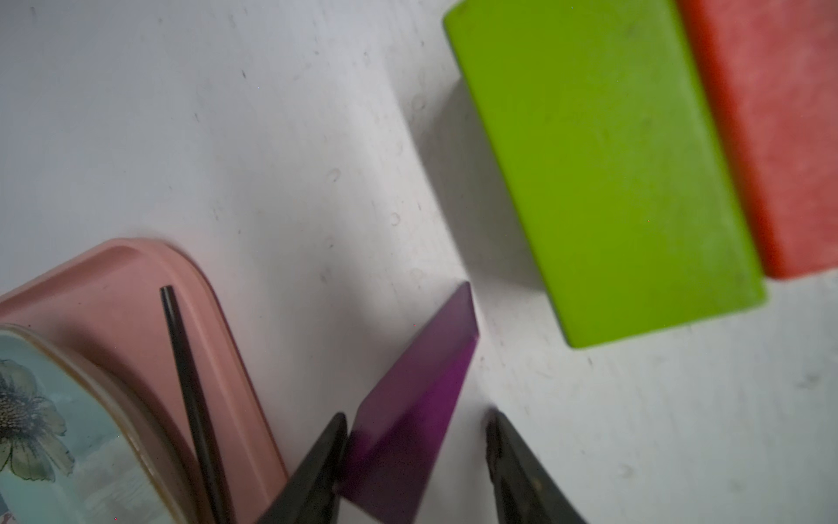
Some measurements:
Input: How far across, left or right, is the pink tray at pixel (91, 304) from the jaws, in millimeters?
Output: left 170mm
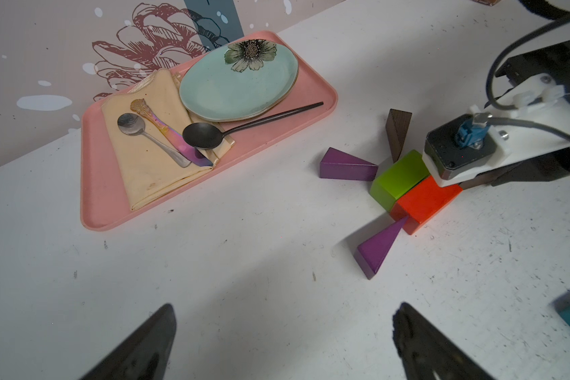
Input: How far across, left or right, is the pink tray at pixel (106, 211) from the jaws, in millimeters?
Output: left 233mm
